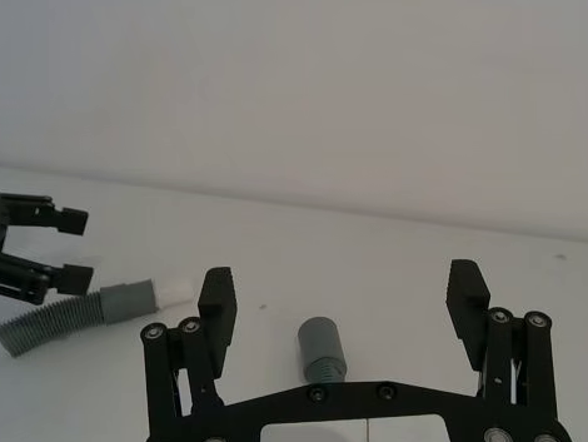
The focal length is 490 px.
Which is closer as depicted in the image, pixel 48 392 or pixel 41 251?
pixel 48 392

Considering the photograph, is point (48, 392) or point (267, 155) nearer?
point (48, 392)

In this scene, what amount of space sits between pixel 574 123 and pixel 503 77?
0.07 m

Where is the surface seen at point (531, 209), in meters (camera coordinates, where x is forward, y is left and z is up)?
(0.455, -0.225, 0.011)

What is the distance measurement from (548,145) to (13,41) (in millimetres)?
512

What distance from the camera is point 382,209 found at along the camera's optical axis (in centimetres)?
50.0

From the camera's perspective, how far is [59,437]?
0.959 ft

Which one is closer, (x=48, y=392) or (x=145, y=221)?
(x=48, y=392)

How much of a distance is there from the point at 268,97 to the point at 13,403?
0.31 meters

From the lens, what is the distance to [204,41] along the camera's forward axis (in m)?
0.45

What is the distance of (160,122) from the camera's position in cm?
50.7

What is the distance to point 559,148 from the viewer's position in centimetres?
41.4

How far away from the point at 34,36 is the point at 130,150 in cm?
13.6

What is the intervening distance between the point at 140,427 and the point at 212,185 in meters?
0.29

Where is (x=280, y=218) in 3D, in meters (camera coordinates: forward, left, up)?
(0.497, 0.013, 0.003)

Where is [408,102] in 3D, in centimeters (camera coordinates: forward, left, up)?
(42.6, -10.0, 10.4)

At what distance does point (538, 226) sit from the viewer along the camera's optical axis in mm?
462

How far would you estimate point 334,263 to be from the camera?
44.1 centimetres

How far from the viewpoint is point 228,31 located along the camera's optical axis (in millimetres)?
435

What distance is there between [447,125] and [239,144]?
202 millimetres

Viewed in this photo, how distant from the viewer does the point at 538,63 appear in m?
0.38
